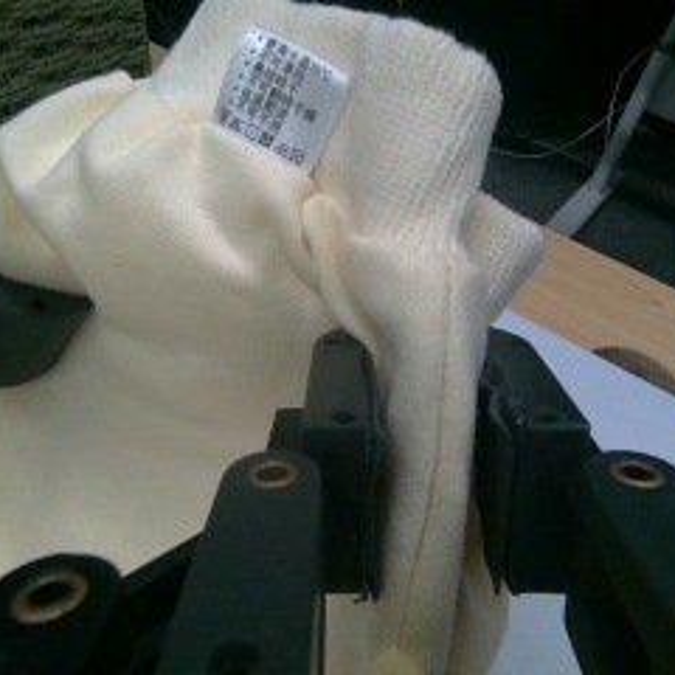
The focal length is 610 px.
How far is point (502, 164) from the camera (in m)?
1.597
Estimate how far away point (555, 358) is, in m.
0.245
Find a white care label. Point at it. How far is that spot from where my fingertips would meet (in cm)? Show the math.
Where the fingertips would meet: pixel (412, 373), depth ≈ 11.2 cm
White care label: pixel (285, 94), depth ≈ 8.8 cm
Ahead = object depth - fingertip depth = 8.8 - 11.2 = -2.4 cm
Right of the fingertips ≈ -2.0 cm
Down from the fingertips ≈ -4.2 cm
Total distance = √(ahead² + right² + down²) = √((-2.4)² + (-2.0)² + (-4.2)²) = 5.2 cm
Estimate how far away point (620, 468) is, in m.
0.070
